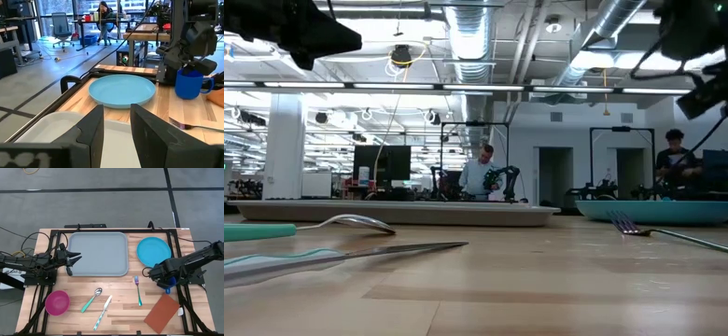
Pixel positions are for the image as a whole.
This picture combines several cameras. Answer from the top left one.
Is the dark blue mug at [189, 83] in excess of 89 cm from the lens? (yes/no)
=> No.
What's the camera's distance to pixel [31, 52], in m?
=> 4.710
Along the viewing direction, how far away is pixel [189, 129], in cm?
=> 48.6
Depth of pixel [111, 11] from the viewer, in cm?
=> 483.8
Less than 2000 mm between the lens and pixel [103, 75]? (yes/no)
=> Yes.
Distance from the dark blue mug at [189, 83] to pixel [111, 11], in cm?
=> 473.3
